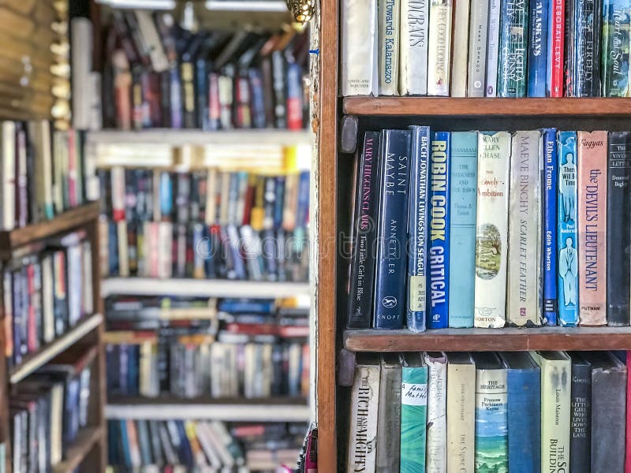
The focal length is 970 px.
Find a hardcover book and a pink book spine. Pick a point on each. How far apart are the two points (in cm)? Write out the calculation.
Hardcover book: at (417, 229), depth: about 107.1 cm
Pink book spine: at (591, 228), depth: about 108.0 cm
Offset in the image plane: about 19.5 cm
Depth offset = 108.0 - 107.1 = 0.9 cm
Total distance = sqrt(offset in the image plane^2 + depth offset^2) = sqrt(19.5^2 + 0.9^2) = 19.5 cm
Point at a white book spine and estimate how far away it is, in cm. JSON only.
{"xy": [492, 229], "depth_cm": 108.0}
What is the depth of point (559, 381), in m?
1.084
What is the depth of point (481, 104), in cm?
105.8
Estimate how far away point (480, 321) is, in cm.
108.8
